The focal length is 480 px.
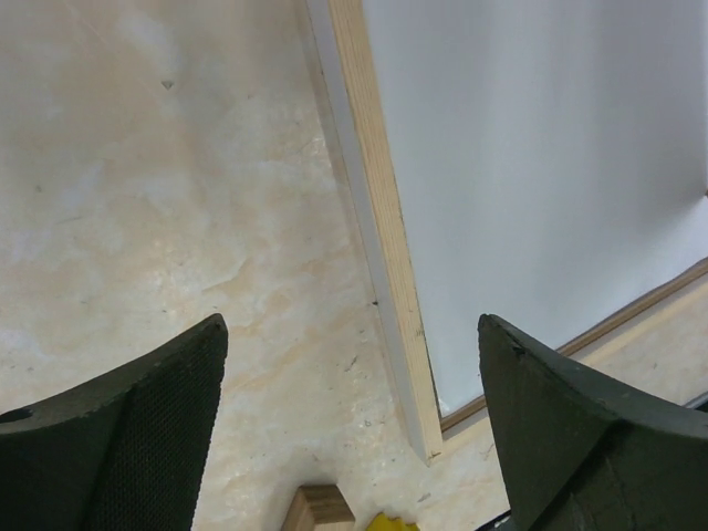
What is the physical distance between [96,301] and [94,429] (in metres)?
0.153

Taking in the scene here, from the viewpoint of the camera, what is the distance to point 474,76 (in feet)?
0.808

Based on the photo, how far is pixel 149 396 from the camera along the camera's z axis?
9.1 centimetres

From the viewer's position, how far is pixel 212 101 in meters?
0.196

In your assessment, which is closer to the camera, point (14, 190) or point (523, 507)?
point (523, 507)

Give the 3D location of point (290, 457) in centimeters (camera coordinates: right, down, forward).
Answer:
(-3.9, 11.7, 29.0)

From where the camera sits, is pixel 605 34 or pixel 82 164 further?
pixel 605 34

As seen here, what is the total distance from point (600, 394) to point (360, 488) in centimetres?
28.1

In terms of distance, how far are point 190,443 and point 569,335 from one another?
32.8 centimetres

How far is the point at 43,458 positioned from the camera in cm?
5.9

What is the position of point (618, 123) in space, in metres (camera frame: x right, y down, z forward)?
(0.171, -0.092, 0.306)

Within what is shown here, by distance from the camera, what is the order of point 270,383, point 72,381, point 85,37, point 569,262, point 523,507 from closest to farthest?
point 523,507 < point 85,37 < point 72,381 < point 270,383 < point 569,262

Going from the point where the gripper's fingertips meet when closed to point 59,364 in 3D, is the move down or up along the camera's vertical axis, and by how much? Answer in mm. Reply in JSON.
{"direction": "down", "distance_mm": 24}

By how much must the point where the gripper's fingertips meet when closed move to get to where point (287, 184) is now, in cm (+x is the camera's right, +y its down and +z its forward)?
(-3.1, -5.7, 7.4)

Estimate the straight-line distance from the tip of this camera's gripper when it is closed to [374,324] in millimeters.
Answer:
133

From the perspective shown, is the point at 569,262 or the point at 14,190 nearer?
the point at 14,190

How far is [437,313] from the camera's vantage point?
0.299 meters

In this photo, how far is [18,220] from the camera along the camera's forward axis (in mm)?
181

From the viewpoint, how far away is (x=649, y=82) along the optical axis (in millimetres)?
305

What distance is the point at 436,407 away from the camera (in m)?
0.317

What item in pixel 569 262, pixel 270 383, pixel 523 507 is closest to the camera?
pixel 523 507

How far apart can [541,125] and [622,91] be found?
6.7 cm

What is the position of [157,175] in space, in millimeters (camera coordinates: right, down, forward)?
(-81, -37, 197)

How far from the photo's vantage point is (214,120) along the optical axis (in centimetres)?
19.9

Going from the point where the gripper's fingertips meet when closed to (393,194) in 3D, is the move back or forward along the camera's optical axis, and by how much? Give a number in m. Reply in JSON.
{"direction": "forward", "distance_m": 0.087}

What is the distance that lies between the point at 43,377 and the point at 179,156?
11.4 centimetres

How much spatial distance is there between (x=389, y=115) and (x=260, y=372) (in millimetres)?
149
